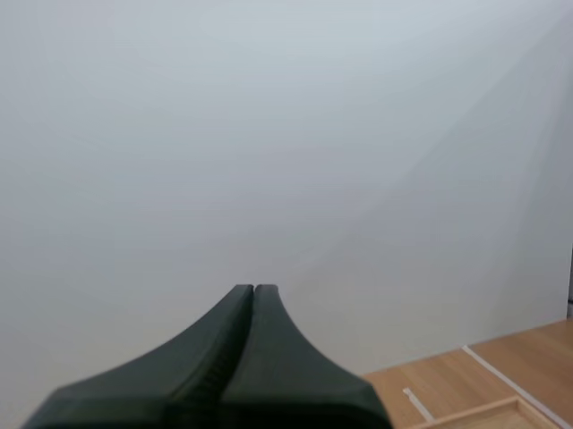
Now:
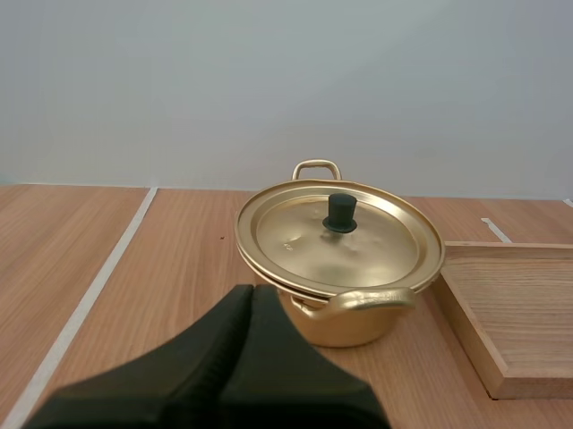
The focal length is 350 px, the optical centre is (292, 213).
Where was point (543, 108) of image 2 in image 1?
[419, 293]
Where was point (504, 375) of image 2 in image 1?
out of view
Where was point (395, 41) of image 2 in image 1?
[299, 281]
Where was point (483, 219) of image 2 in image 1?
[404, 390]
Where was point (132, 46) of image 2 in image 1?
[98, 333]
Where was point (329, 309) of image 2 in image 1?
out of view
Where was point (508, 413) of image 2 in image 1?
out of view
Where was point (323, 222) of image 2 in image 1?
out of view
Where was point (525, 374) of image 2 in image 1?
out of view
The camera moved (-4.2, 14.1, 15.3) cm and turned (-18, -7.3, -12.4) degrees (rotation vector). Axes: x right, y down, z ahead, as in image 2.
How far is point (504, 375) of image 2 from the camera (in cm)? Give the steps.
Same point in image 1: out of view, so can't triangulate
Estimated depth ≈ 23.2 cm
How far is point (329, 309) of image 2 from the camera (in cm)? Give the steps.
Same point in image 1: out of view, so can't triangulate
Estimated depth ≈ 20.5 cm
